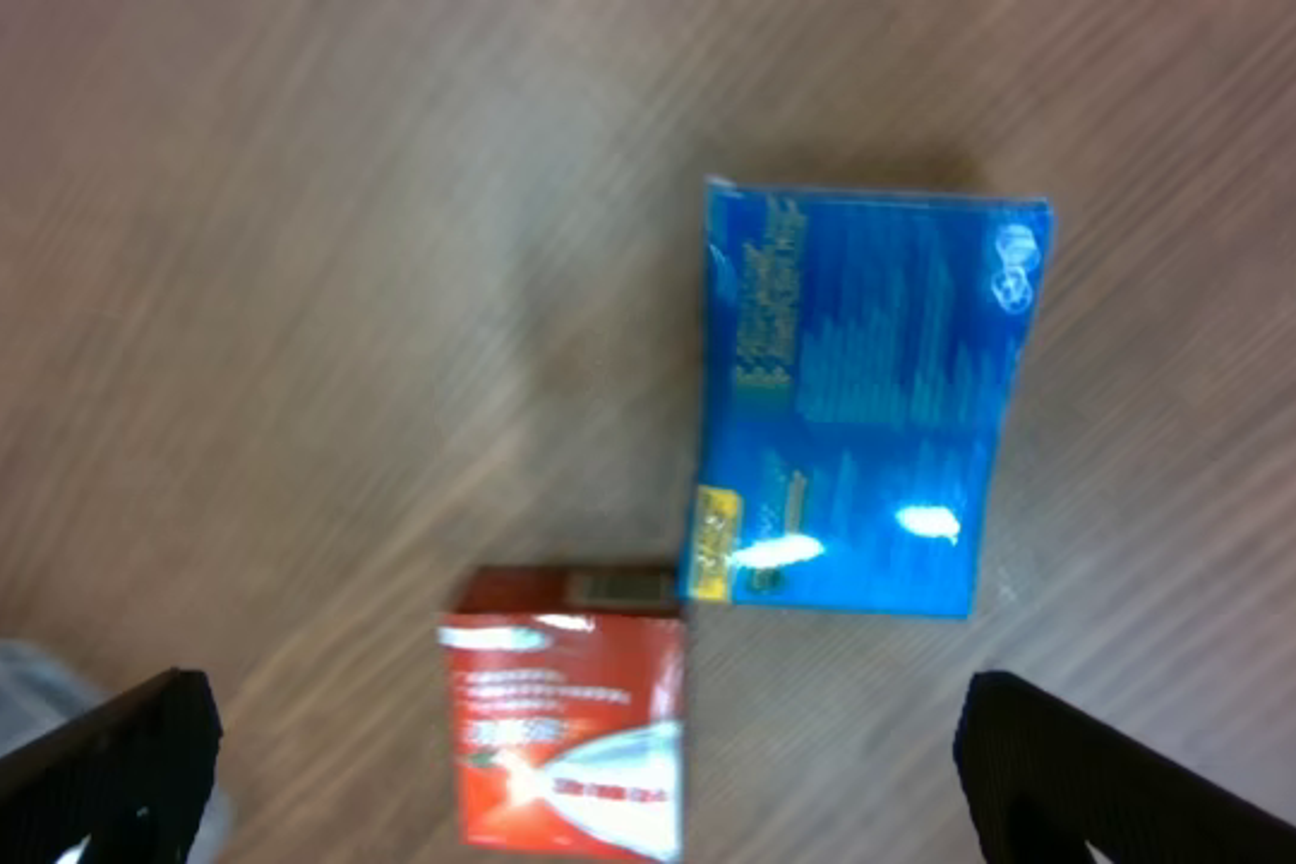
Which way, left or right in the image, would the red packet at (560,634) be shoved if the blue packet at (867,284) were pushed straight into it?
A: right B: left
B
Does a tool sliding straight from the blue packet at (867,284) to the red packet at (560,634) move toward the image's left edge?
A: yes B: no
A
Sweeping your gaze up the frame from its lower edge, which would you notice first, the red packet at (560,634) or the blue packet at (867,284)?
A: the blue packet B: the red packet
B
